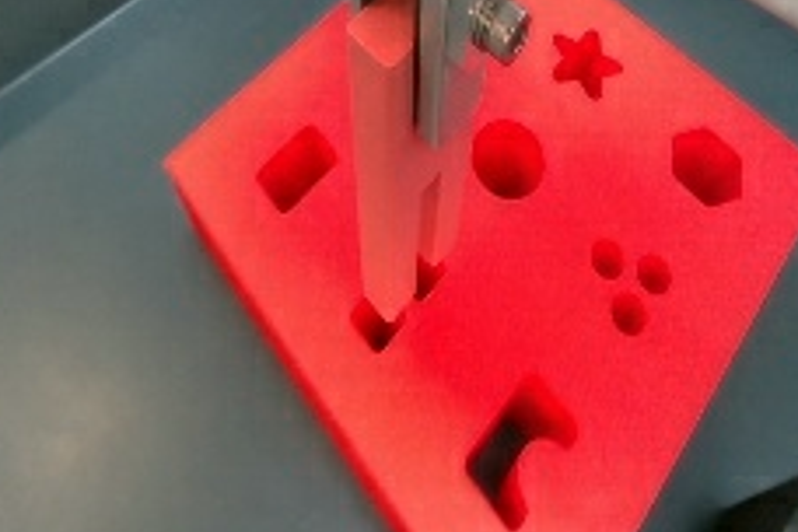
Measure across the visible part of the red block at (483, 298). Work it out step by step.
Real span ≈ 23.0 cm
Opposite edges: (333, 431), (721, 89)
Apparent span = sqrt((721 - 333)^2 + (431 - 89)^2) = 517 px
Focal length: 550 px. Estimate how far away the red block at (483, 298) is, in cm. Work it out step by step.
Distance = focal length * real span / apparent span = 550 * 23.0 / 517 = 24.5 cm
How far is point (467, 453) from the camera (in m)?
0.21
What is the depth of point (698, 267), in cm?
23.7
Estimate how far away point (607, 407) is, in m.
0.21
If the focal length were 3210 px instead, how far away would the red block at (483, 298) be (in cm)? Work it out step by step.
Distance = focal length * real span / apparent span = 3210 * 23.0 / 517 = 142.8 cm
